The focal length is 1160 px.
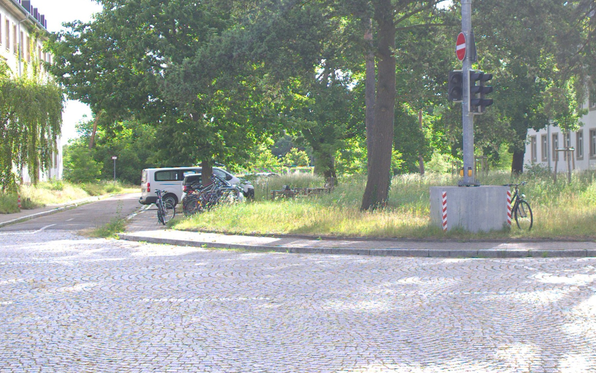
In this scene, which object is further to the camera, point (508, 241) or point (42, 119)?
point (42, 119)

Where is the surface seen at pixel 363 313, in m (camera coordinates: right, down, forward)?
(0.71, 1.35, 12.46)

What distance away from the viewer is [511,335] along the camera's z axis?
422 inches

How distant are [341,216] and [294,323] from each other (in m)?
17.5

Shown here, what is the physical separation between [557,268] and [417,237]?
6.52 m

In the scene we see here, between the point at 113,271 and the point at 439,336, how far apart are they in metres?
8.21

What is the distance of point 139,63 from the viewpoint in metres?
43.2

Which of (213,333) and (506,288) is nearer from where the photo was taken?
(213,333)

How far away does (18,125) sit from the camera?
53959 millimetres

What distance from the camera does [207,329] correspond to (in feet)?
37.4

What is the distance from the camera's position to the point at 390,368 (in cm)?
903

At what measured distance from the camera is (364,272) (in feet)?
55.1

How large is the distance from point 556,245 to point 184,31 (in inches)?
1008

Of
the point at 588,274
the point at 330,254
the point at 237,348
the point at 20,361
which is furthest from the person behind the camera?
the point at 330,254

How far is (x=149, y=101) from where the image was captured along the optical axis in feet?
142

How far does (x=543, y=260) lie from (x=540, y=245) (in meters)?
2.27

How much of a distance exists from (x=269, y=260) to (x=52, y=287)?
520cm

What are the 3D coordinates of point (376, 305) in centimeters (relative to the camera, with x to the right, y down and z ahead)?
(89, 134, 1313)

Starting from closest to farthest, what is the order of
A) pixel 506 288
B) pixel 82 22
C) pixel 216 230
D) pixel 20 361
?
pixel 20 361, pixel 506 288, pixel 216 230, pixel 82 22

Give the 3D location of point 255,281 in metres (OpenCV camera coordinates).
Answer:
(-0.58, 1.29, 15.79)

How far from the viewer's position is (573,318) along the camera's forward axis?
38.6 feet

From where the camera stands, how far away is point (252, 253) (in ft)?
73.6

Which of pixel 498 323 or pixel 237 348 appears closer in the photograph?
pixel 237 348
